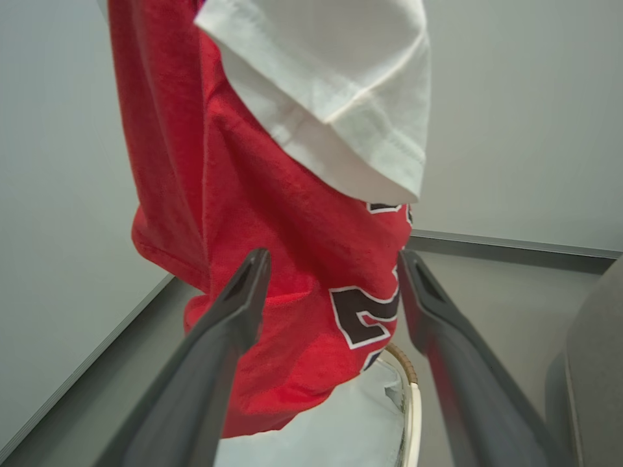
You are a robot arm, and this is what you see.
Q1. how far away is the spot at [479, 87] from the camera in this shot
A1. 18.9 inches

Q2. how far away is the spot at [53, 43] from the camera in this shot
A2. 18.1 inches

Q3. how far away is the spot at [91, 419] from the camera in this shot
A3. 22.1 inches

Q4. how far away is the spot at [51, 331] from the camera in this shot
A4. 20.0 inches

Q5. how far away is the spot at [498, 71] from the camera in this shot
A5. 18.0 inches

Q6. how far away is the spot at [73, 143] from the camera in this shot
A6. 19.8 inches

